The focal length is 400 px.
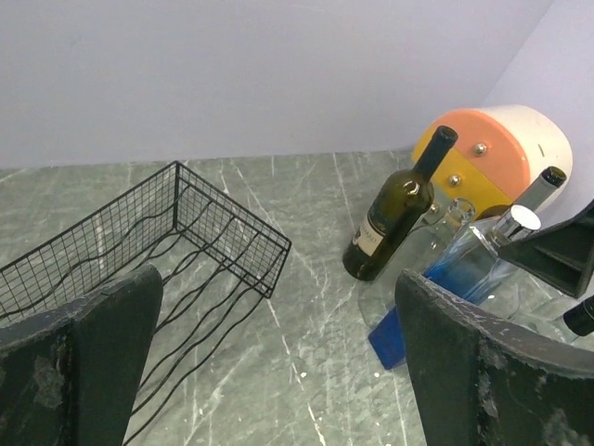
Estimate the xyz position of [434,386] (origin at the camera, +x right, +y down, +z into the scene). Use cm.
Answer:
(3.7, 4.4, 10.7)

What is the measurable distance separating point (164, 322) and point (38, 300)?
6.50 inches

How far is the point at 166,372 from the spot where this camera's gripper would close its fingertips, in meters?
0.427

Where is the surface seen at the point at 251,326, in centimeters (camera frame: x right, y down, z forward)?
(-6.6, 15.1, 58.2)

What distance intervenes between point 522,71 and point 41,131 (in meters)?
0.963

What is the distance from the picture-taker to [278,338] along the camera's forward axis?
581mm

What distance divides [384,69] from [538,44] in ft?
1.172

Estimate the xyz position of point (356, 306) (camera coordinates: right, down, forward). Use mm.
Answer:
(98, 136, 656)

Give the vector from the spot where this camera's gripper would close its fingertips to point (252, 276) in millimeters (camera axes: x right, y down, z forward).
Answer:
(-59, 62, 456)

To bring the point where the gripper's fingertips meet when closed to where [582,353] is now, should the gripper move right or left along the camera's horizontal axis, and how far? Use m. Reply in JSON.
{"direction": "right", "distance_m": 0.060}

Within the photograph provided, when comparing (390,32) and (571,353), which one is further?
(390,32)

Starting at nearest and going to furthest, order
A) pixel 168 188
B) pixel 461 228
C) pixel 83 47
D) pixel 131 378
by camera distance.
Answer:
pixel 131 378
pixel 461 228
pixel 83 47
pixel 168 188

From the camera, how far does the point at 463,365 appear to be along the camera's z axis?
0.297 ft

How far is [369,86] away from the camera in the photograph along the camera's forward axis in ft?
2.665

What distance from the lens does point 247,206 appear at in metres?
0.733

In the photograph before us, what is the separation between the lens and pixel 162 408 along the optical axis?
1.545 ft

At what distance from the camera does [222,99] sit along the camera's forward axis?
2.318 ft

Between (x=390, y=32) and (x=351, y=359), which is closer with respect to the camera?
(x=351, y=359)

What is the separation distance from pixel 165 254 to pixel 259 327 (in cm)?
18.6

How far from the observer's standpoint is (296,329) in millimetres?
599

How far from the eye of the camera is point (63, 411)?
84mm

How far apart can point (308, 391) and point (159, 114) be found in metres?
0.503

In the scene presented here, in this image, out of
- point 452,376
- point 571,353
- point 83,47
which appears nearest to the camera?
point 571,353

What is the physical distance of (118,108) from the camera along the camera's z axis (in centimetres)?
64.5

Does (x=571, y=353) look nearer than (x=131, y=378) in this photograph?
Yes

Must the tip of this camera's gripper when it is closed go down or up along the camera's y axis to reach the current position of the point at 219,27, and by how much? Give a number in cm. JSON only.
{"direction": "up", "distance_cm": 31.7}

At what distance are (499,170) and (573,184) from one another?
277mm
